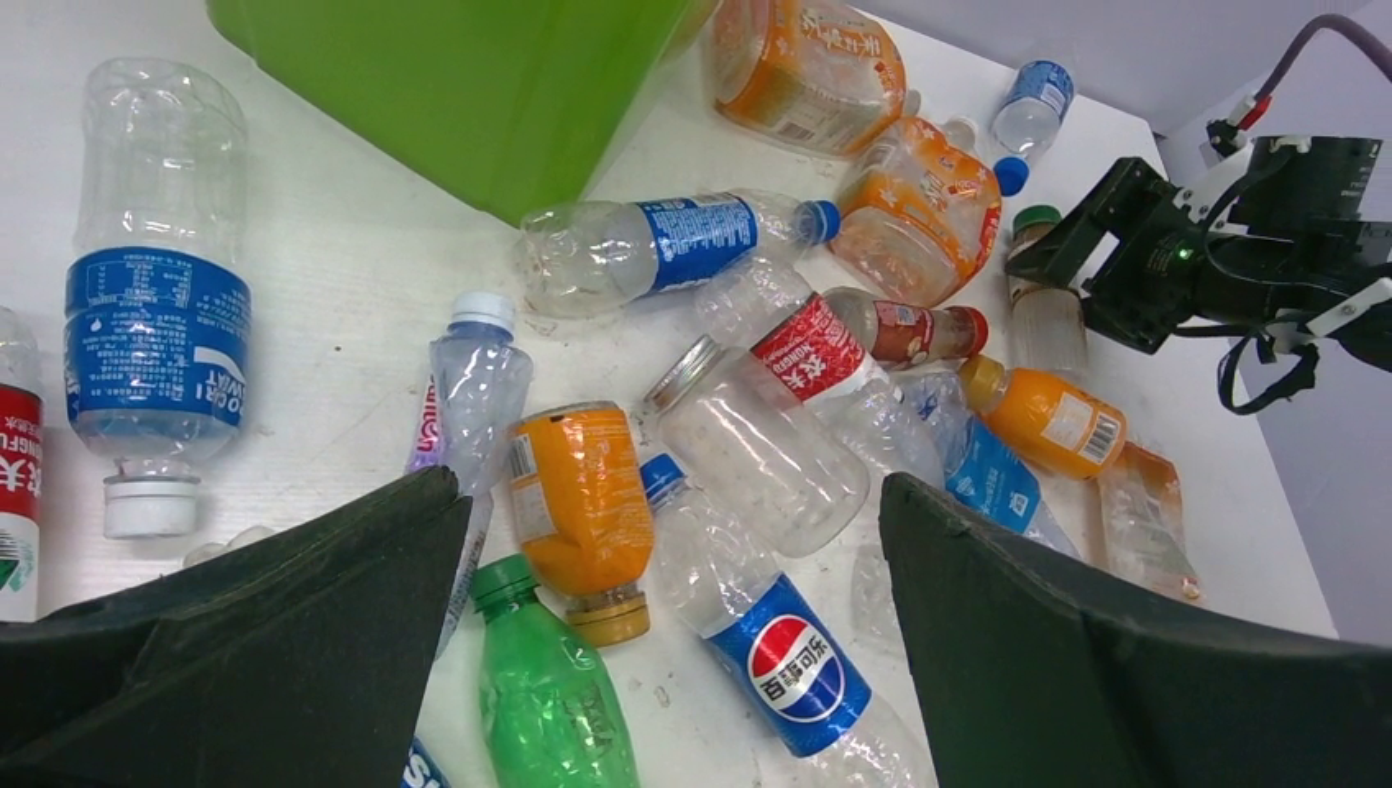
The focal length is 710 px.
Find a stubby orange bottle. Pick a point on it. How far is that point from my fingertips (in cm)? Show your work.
Where the fingertips would meet: at (667, 483), depth ≈ 14.9 cm
Stubby orange bottle: at (1061, 427), depth ≈ 50.1 cm
Ahead = object depth - fingertip depth = 50.1 - 14.9 = 35.2 cm
Right of the fingertips ≈ 26.7 cm
Down from the fingertips ≈ 0.1 cm
Total distance = √(ahead² + right² + down²) = √(35.2² + 26.7² + 0.1²) = 44.2 cm
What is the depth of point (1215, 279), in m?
0.446
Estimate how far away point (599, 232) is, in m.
0.393
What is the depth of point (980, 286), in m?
0.607
